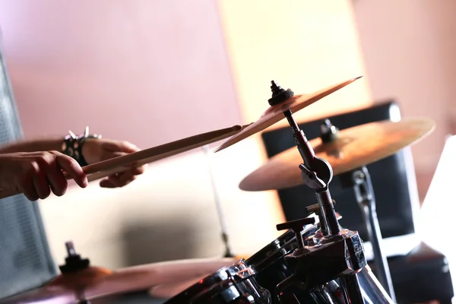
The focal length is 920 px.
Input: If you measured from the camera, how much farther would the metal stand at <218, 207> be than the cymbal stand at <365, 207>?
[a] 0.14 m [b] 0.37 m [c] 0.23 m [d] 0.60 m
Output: d
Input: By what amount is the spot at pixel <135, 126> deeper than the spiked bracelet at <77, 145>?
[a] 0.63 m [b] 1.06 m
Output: a
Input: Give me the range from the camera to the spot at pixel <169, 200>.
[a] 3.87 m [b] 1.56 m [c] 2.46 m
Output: c
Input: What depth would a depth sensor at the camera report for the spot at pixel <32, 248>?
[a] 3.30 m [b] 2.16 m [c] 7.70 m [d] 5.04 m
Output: b
